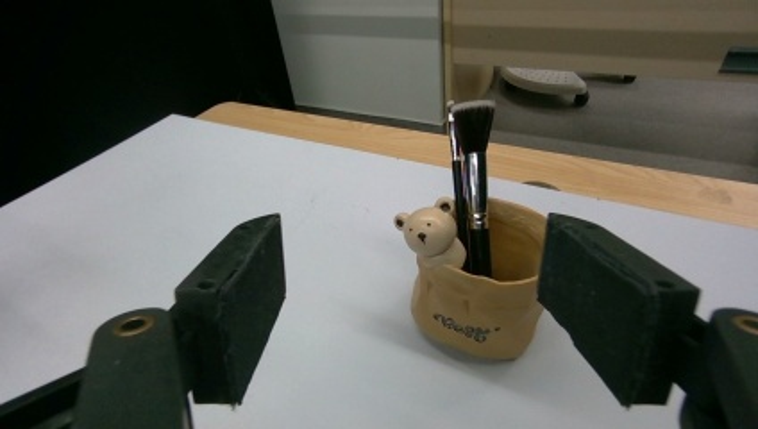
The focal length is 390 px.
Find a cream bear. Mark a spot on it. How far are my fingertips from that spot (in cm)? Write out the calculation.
Where the fingertips would meet: at (408, 244), depth: about 11.2 cm
Cream bear: at (428, 226), depth: about 19.7 cm
Ahead = object depth - fingertip depth = 19.7 - 11.2 = 8.5 cm
Right of the fingertips: about 1.7 cm
Down from the fingertips: about -0.3 cm
Distance = sqrt(ahead^2 + right^2 + down^2) = sqrt(8.5^2 + 1.7^2 + (-0.3)^2) = 8.7 cm
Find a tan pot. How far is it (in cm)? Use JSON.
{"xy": [478, 311], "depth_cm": 20.9}
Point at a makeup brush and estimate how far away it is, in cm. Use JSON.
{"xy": [472, 111], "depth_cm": 22.8}
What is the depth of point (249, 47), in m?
1.433
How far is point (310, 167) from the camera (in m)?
0.441
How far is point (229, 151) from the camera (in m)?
0.494
